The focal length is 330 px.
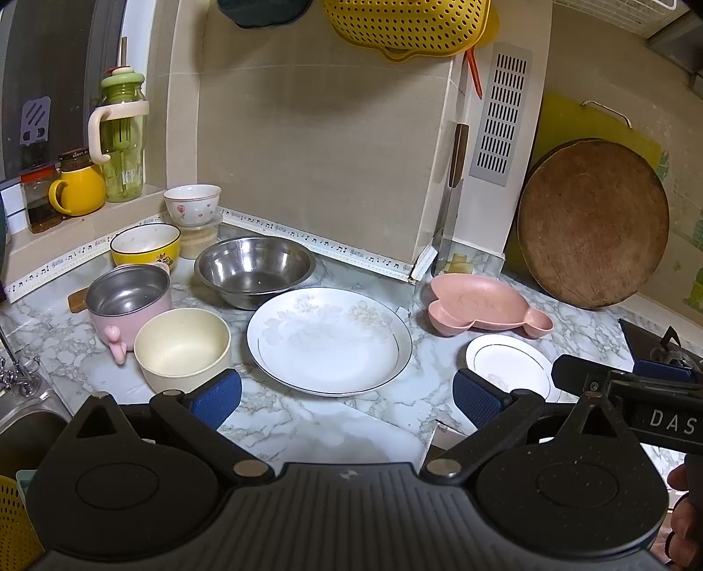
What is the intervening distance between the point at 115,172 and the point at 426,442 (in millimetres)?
639

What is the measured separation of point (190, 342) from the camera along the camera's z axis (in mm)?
366

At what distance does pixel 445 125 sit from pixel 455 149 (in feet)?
0.375

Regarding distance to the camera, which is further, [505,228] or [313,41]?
[505,228]

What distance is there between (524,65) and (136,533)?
0.737 m

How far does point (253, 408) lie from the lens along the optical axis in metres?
0.324

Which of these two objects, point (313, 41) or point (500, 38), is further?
point (500, 38)

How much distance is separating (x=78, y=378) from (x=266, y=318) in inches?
10.57

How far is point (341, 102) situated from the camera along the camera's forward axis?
42.3cm

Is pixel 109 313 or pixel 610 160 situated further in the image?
pixel 610 160

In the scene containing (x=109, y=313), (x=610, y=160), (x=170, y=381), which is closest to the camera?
(x=170, y=381)

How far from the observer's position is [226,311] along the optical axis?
0.458 meters

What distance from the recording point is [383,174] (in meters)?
0.449

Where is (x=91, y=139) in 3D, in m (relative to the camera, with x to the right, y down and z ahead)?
(-0.395, -0.236, 0.349)

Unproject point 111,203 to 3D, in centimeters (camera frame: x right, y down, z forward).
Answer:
(-43.4, -16.5, 47.5)

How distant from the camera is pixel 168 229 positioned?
0.520 m

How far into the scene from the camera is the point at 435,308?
1.596 feet

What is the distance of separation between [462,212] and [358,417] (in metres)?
0.492

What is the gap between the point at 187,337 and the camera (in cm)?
36.4

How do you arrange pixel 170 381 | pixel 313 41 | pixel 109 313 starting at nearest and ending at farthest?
1. pixel 170 381
2. pixel 109 313
3. pixel 313 41

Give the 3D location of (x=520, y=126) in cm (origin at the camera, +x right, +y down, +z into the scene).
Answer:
(33.5, -32.3, 51.6)

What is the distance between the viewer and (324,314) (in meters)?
0.467

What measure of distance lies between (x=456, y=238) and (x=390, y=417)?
1.513 ft
